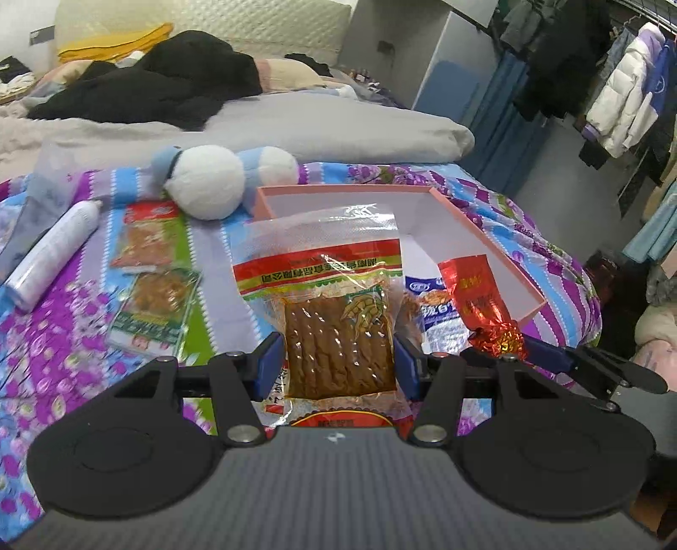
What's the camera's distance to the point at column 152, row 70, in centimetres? It's roughly 64.1 cm from the lens.
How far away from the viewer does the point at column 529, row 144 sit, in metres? Maybe 1.954 m.
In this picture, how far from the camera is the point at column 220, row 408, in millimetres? Looks like 68 mm.
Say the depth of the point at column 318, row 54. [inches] Its depth is about 67.3 in.
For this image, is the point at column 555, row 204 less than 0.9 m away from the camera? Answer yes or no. No.
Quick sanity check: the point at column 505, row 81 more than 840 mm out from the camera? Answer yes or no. Yes.
